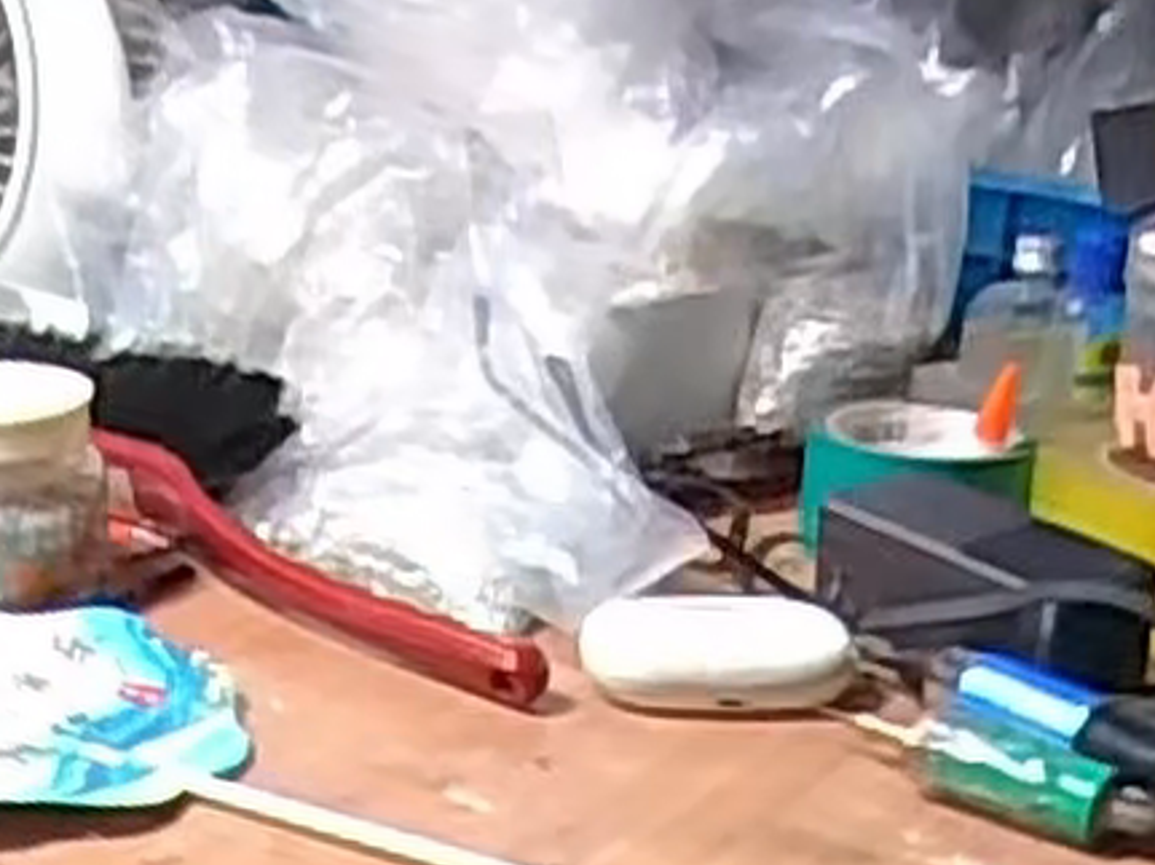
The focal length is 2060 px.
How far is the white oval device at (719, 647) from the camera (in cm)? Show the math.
Edges: (577, 654), (859, 654)
True size ≈ 9.8 cm
Apparent size = 859 − 577 = 282 px
Depth = focal length × true size ÷ apparent size = 2060 × 9.8 ÷ 282 = 71.6 cm
